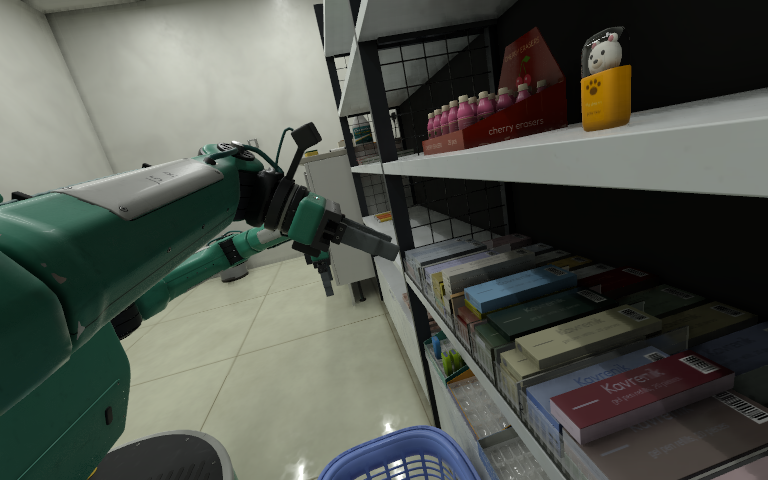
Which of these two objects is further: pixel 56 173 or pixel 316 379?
pixel 56 173

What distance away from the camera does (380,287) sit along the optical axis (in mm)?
1795

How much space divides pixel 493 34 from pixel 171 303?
3002mm

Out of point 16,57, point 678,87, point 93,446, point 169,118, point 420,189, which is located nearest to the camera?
point 678,87

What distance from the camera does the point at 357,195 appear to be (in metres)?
1.650

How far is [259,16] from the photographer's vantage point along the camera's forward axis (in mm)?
2673

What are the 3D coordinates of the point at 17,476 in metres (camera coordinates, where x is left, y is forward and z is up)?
(0.455, 0.375, -0.294)

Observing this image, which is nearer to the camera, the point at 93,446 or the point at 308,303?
the point at 93,446

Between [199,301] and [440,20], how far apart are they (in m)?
2.674

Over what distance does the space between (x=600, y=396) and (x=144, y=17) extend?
373.3 cm

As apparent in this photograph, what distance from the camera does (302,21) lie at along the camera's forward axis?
8.993 ft

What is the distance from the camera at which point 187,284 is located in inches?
31.78

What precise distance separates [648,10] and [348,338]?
1455mm

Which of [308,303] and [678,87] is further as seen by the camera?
[308,303]

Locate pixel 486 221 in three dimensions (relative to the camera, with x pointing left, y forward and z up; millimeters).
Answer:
(-327, 962, 59)

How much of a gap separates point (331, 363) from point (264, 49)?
2803mm

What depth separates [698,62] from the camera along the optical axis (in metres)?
0.355

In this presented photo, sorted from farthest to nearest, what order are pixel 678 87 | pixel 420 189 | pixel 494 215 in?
1. pixel 420 189
2. pixel 494 215
3. pixel 678 87

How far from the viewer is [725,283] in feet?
1.256

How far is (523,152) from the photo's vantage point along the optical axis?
0.666ft

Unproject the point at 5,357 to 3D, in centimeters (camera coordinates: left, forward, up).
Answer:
(13.7, 10.9, -4.3)

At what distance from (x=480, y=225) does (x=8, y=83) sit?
10.153ft

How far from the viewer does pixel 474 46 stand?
0.790 metres
